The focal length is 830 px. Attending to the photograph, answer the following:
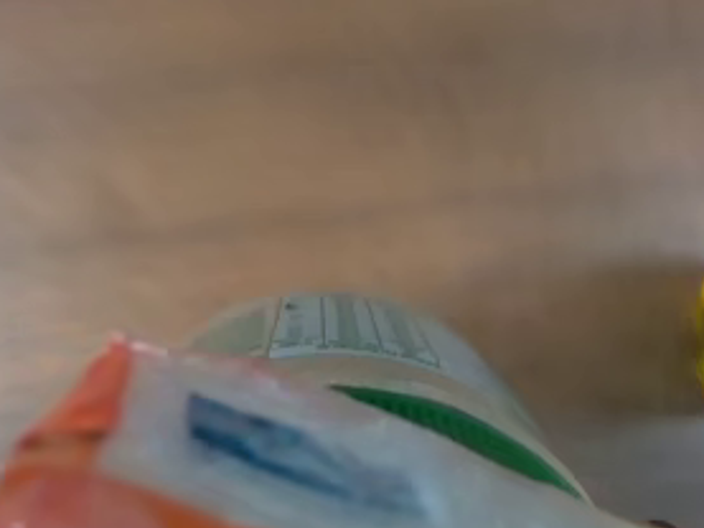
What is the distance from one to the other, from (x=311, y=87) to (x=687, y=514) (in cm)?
22.6

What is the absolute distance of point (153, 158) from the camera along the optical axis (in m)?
0.303

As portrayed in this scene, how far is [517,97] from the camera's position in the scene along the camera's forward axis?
0.335m

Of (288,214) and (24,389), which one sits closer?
(24,389)

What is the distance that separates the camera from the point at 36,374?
0.286 metres

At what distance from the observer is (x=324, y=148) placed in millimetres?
316

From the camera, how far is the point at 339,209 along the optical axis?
1.032 ft

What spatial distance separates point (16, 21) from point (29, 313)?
0.107 meters

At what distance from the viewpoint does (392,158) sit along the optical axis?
12.65 inches

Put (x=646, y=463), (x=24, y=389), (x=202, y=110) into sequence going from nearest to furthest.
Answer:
(x=24, y=389) → (x=202, y=110) → (x=646, y=463)

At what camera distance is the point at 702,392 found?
0.337 metres

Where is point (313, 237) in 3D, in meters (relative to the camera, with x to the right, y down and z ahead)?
(-0.015, -0.010, 0.311)

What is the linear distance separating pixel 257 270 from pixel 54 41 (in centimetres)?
11.2

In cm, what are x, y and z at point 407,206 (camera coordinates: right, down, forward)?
(2.1, -2.2, 32.0)

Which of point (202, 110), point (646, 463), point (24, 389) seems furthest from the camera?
point (646, 463)

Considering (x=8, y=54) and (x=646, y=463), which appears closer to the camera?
(x=8, y=54)

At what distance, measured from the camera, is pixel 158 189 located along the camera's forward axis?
0.992 ft

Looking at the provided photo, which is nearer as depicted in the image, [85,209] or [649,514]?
[85,209]

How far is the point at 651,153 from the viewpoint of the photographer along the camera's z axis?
0.344 metres

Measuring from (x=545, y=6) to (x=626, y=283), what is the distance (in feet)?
0.386

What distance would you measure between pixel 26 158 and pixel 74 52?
0.142ft

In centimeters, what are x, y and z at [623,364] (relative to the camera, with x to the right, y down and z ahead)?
(10.9, 4.0, 33.2)

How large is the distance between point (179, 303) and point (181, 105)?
0.242 ft
